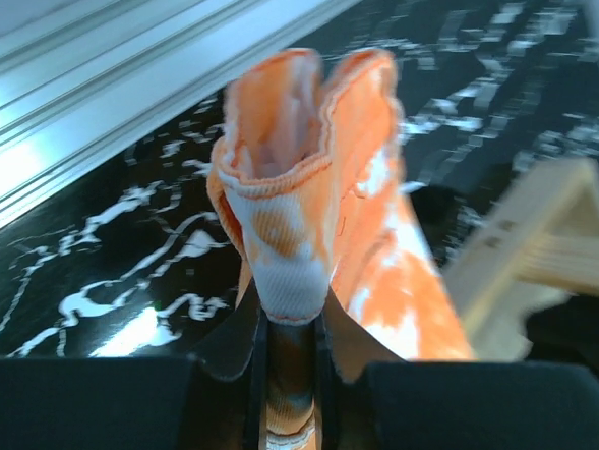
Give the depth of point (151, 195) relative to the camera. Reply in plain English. Looking through the camera, point (151, 195) is about 24.1 cm away.
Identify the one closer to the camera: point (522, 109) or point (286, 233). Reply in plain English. Between point (522, 109) and point (286, 233), the one more in the foreground is point (286, 233).
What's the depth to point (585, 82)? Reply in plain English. In this image, the depth of point (585, 82) is roughly 45.2 cm.
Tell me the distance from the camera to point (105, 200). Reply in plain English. Point (105, 200) appears at a camera distance of 23.0 cm.
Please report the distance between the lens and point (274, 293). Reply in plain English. As far as I can tell, point (274, 293) is 10.3 cm from the camera.
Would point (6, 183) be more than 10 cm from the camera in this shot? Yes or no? Yes.
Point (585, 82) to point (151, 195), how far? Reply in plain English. As the crow flies, point (585, 82) to point (151, 195) is 49.1 cm.
